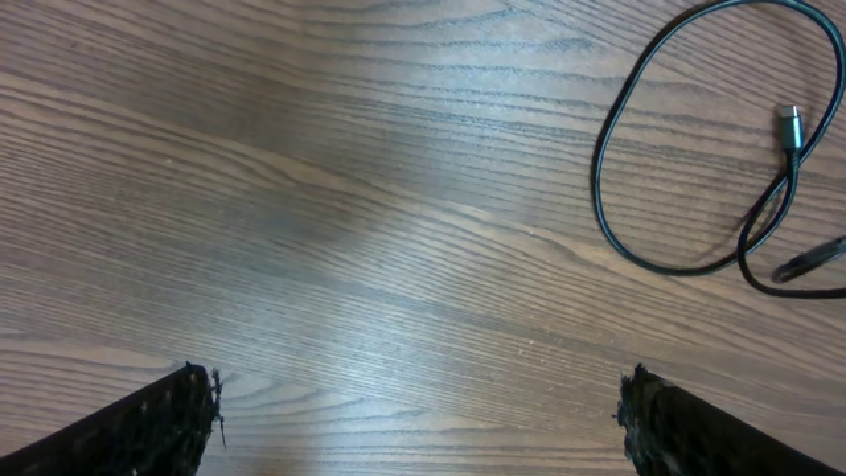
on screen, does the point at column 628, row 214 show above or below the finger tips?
above
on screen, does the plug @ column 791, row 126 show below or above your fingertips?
above
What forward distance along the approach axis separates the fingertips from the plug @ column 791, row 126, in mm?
about 217 millimetres
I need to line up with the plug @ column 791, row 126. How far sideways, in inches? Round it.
right by 10 inches
